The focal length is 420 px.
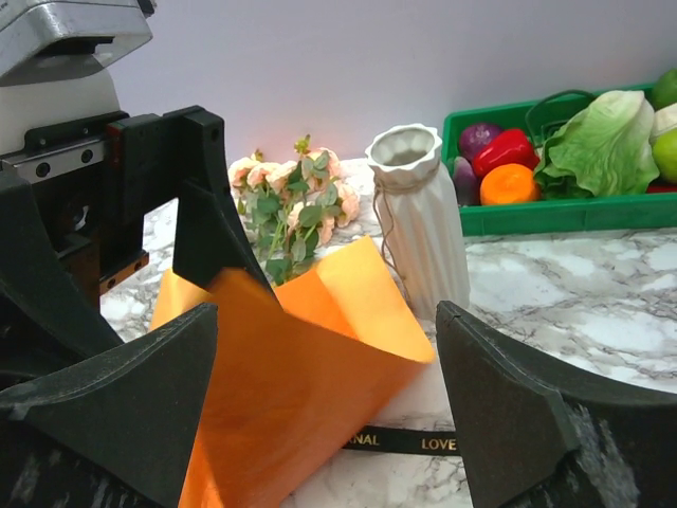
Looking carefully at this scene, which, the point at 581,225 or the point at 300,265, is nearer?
the point at 581,225

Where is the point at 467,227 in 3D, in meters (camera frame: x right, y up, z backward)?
(0.176, 0.041, -0.582)

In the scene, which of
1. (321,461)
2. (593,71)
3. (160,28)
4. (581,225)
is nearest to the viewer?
(321,461)

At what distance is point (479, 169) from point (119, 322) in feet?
2.116

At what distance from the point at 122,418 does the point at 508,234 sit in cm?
57.1

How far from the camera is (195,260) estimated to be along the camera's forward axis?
0.812 ft

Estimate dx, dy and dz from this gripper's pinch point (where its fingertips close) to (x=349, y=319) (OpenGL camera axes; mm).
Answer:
(17, -66, -416)

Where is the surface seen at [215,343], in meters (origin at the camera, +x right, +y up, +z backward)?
(-0.044, -0.031, -0.146)

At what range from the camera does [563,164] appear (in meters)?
0.500

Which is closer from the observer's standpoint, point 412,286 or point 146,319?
point 412,286

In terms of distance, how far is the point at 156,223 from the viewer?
2.896ft

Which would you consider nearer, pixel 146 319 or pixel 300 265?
pixel 300 265

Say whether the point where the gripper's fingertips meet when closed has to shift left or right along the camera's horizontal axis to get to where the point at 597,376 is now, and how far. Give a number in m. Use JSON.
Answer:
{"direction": "right", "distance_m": 0.057}

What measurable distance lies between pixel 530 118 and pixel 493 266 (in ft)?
0.894

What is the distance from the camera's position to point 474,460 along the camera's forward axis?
106 mm

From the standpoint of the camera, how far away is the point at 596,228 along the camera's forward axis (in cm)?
53.3

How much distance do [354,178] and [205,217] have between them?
0.568 m

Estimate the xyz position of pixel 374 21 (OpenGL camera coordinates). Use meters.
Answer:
(0.051, 0.355, -0.623)

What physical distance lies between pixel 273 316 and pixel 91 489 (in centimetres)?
17.5

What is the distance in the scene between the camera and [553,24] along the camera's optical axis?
0.579 metres

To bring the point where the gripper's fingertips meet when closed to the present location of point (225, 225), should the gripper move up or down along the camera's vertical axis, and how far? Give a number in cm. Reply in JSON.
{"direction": "up", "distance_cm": 3.6}

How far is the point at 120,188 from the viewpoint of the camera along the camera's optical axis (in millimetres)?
191

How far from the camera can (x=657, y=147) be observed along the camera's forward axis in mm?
509

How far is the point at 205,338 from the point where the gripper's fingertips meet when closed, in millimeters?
41

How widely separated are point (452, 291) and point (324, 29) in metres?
0.457

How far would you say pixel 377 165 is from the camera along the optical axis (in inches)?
14.57

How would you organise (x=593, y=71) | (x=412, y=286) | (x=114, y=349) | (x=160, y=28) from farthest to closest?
(x=160, y=28), (x=593, y=71), (x=412, y=286), (x=114, y=349)
